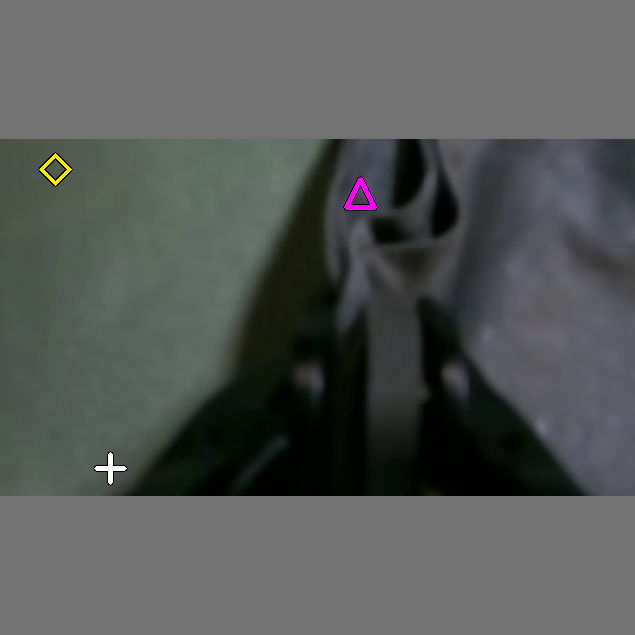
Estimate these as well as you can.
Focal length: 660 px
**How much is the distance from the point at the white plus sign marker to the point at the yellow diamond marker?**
~0.058 m

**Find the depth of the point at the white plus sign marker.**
~0.129 m

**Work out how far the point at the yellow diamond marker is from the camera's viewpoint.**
~0.132 m

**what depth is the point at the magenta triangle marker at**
~0.132 m

